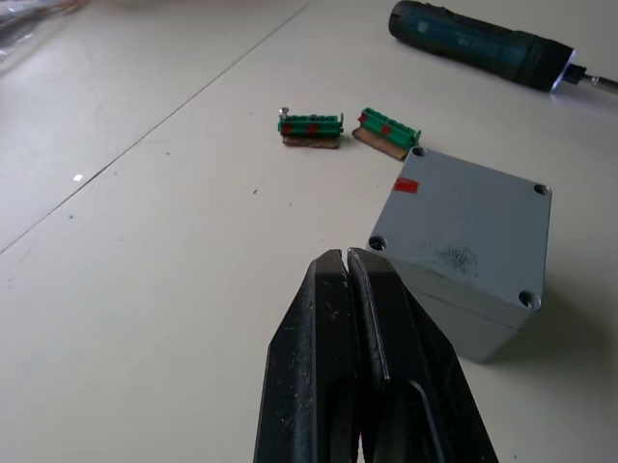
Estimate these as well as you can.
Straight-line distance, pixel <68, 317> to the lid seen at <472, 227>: 20.9 centimeters.
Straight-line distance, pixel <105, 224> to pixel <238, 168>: 9.5 centimeters.
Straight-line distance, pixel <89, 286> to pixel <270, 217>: 11.2 centimeters.
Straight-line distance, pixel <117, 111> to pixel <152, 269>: 16.7 centimeters.
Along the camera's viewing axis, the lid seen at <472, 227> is 16.8 centimeters out.
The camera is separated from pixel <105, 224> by 23.9 centimeters.
